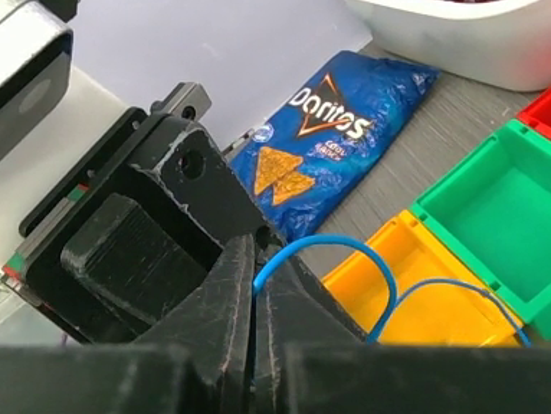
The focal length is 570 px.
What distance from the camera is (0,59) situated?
11.1cm

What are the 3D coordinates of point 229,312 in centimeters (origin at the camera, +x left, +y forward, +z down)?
(0.8, 9.5, 1.8)

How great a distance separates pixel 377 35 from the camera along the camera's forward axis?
0.693 meters

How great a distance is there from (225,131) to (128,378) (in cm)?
84.3

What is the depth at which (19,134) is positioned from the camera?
5.83 inches

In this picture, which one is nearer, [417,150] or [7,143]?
[7,143]

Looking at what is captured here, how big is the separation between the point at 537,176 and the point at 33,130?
461 mm

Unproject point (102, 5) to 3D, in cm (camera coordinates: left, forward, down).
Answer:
(21.5, 68.6, -25.2)

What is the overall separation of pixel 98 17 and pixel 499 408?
74.5cm

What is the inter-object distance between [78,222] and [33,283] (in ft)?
0.062

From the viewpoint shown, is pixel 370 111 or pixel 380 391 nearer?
pixel 380 391

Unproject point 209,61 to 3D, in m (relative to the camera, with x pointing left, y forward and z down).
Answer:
(0.093, 0.783, -0.205)

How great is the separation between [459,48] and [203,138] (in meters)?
0.480

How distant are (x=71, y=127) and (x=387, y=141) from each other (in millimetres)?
515

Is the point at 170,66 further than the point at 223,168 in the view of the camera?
Yes

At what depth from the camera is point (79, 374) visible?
0.111ft

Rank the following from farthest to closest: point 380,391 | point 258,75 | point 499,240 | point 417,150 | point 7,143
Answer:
1. point 258,75
2. point 417,150
3. point 499,240
4. point 7,143
5. point 380,391

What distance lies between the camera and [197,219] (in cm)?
15.7

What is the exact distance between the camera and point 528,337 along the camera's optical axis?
1.510 feet

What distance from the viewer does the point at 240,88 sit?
0.828m

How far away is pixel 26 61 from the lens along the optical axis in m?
0.114

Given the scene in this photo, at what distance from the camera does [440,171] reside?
593mm

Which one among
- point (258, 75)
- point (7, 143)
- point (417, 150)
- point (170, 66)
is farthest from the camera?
point (258, 75)
